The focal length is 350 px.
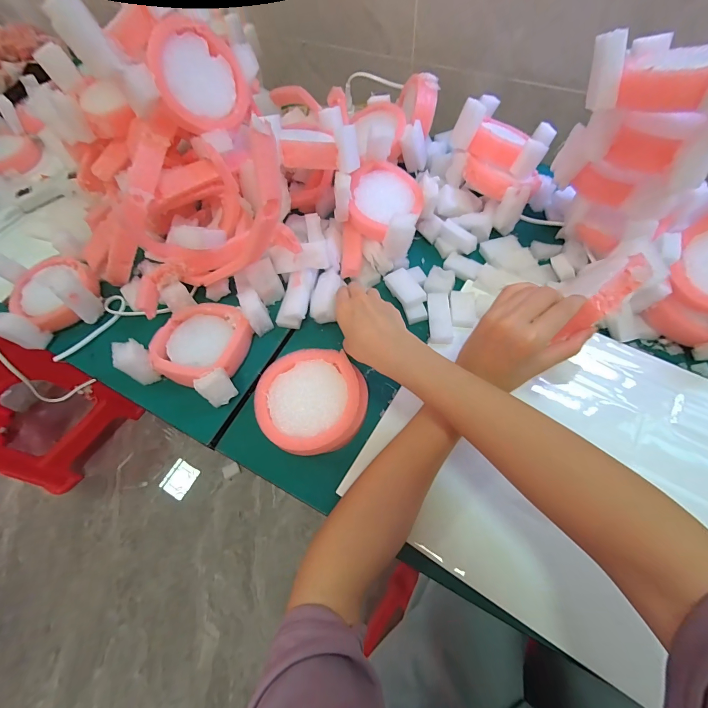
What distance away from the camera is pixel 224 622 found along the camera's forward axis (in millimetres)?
916

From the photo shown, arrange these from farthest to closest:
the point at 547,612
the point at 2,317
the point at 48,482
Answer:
the point at 48,482 → the point at 2,317 → the point at 547,612

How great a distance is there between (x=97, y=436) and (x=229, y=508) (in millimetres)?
499

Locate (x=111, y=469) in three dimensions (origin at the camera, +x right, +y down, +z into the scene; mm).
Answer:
(-776, 369, 1109)

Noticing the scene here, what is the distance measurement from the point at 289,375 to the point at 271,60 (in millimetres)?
752

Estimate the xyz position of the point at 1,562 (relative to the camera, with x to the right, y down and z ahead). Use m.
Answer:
(-1.012, 0.601, 0.996)

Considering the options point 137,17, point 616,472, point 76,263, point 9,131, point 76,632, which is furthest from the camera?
point 76,632

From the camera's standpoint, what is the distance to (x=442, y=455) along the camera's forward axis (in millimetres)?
293

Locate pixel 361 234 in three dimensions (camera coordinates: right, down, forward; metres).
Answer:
(0.010, -0.152, 0.444)

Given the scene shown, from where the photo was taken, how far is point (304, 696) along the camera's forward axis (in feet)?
0.669

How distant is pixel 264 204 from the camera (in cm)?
31.8

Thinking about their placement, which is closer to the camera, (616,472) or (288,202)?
(616,472)

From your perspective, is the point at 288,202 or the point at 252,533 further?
the point at 252,533

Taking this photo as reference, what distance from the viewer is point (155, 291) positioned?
15.65 inches

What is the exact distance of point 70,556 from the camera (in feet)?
3.288

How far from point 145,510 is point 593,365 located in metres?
1.190

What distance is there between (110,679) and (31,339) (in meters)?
0.956

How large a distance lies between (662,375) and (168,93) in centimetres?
58.9

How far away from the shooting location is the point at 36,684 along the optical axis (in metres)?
0.852

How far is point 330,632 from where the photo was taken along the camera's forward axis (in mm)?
234

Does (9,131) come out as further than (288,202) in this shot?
Yes

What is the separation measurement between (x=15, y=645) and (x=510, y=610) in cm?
128.2

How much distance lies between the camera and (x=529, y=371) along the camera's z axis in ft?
0.906
